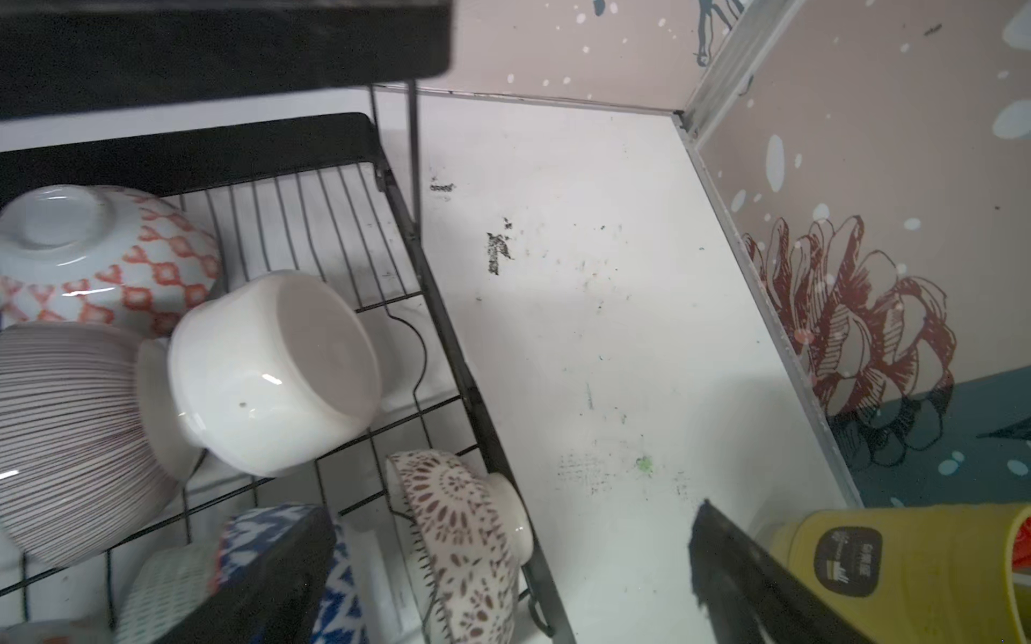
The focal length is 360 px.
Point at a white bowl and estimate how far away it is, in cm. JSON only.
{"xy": [274, 367], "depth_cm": 17.1}
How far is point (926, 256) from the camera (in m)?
0.317
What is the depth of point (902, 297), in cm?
33.4
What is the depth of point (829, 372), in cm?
40.1
